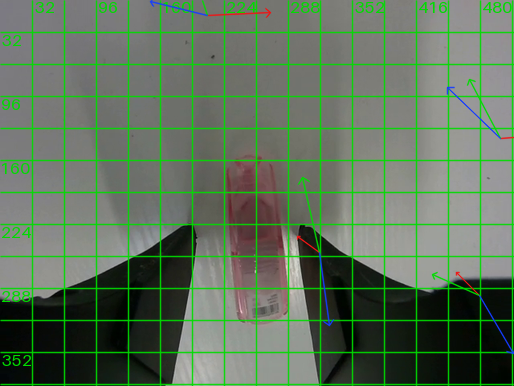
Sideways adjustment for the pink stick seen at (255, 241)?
Right 0.005 m.
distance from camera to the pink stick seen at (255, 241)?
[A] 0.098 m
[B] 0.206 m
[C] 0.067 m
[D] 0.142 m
[D] 0.142 m
